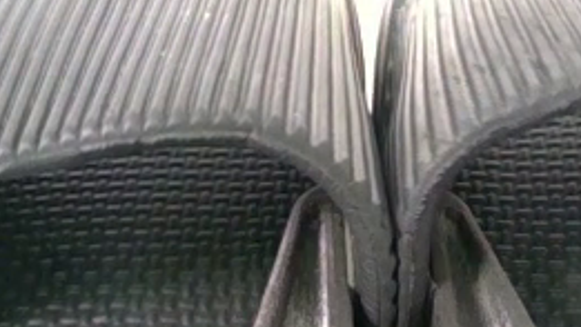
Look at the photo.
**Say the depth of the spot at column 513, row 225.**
0.119 metres

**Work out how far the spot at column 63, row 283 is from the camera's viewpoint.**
0.120 metres

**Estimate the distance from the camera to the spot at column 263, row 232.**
0.121 metres

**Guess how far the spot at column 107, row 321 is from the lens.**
0.115 metres

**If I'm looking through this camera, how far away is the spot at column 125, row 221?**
0.125 metres

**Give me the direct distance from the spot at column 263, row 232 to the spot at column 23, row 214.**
0.041 metres

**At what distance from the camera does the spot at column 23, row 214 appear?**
0.125 metres

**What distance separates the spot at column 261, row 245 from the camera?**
0.120 metres

